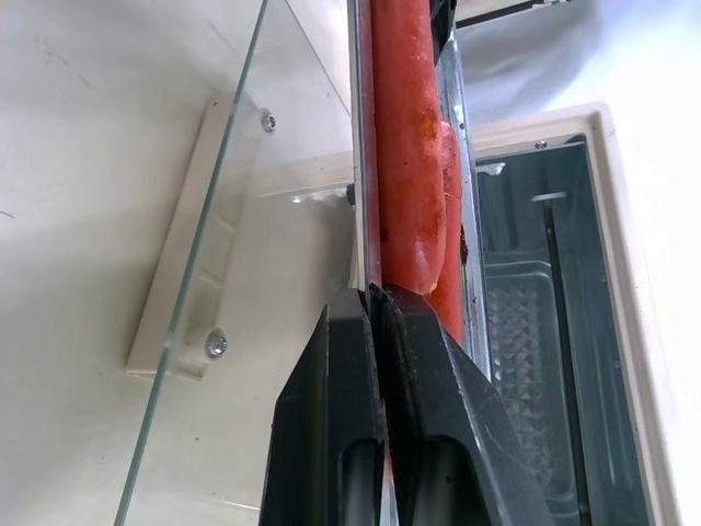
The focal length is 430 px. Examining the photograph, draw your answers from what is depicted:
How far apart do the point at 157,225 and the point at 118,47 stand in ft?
0.264

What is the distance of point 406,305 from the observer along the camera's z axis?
0.265 ft

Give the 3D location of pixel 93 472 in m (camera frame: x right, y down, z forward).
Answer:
(-0.091, 0.076, 0.155)

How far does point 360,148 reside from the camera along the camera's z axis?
101mm

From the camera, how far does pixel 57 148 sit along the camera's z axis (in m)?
0.159

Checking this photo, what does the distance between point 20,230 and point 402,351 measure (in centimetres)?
14.2

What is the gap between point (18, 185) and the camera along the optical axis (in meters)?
0.145

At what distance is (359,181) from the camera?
0.099 meters

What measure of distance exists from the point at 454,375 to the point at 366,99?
6.9 centimetres

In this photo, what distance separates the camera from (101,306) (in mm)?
167

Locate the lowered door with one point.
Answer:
(209, 231)

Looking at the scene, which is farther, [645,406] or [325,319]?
[645,406]

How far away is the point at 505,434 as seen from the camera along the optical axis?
0.200ft

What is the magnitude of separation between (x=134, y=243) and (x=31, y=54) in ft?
0.254

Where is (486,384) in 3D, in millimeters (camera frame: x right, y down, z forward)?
(23, 19, 68)

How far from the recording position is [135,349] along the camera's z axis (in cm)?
17.9

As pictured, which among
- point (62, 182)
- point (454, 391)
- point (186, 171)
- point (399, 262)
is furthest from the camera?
point (186, 171)
